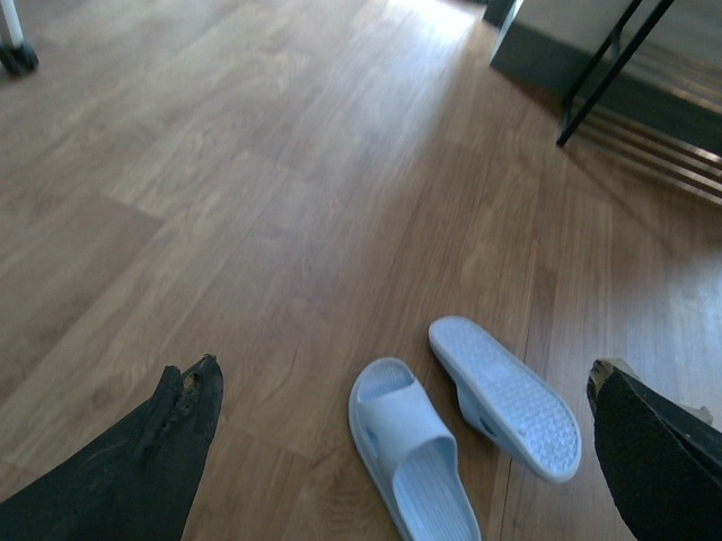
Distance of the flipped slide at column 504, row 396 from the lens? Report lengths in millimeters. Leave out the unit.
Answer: 502
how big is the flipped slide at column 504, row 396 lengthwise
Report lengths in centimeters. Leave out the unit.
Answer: 21.9
